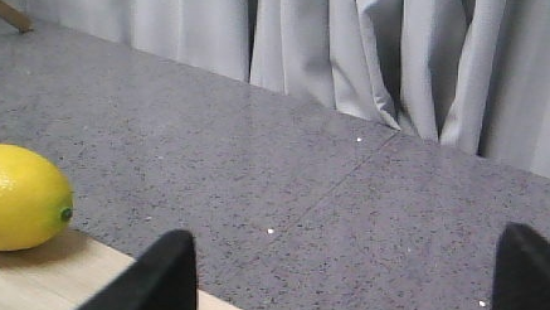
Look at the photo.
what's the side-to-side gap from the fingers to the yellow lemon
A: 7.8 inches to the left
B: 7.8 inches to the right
A: 7.8 inches to the left
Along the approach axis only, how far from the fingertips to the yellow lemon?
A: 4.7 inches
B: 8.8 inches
B: 8.8 inches
